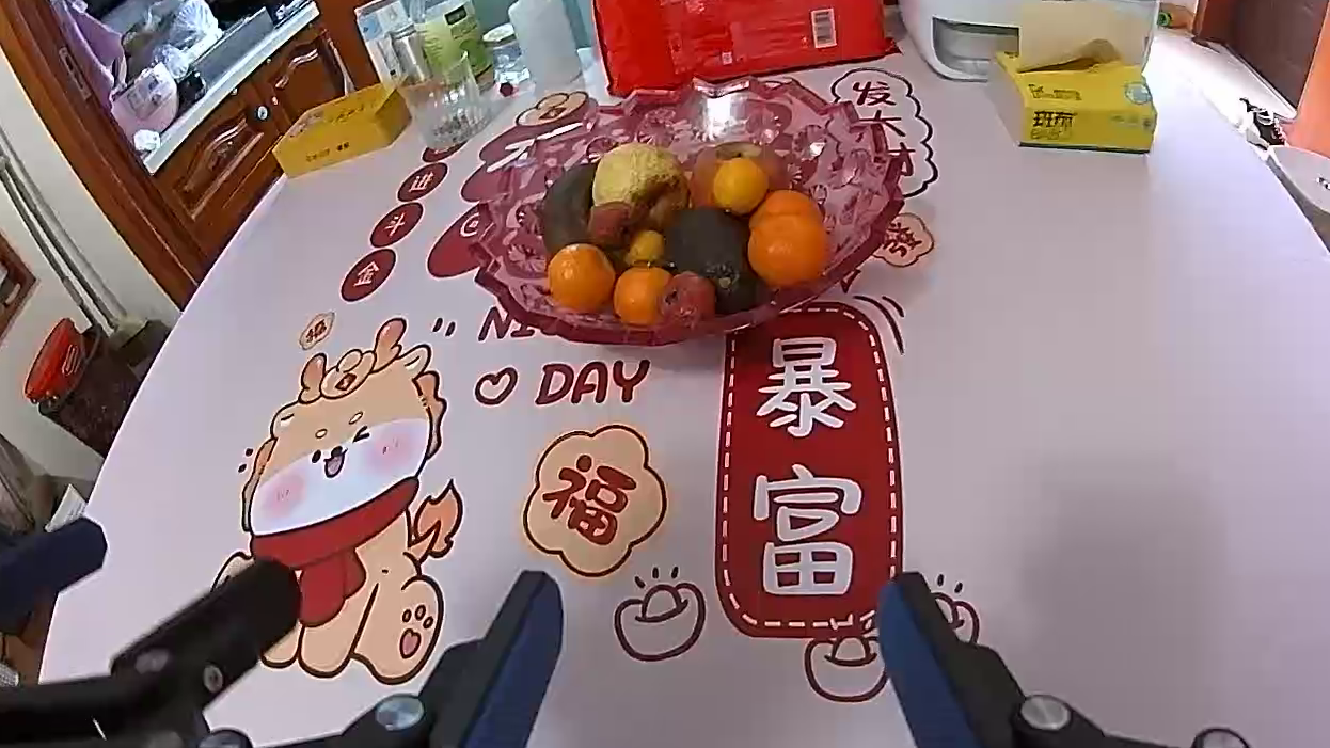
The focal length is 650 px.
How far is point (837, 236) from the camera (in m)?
0.390
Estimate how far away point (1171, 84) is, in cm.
52.7
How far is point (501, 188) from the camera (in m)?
0.422
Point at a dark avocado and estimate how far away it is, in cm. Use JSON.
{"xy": [702, 239], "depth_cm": 37.1}
